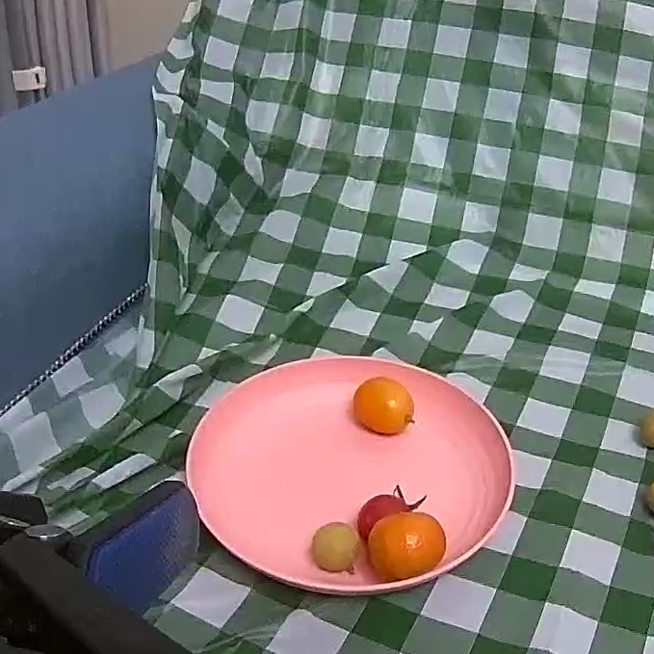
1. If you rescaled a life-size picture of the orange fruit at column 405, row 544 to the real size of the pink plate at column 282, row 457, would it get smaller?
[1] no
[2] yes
1
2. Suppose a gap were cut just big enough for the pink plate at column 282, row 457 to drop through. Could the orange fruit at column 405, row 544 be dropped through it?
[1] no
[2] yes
2
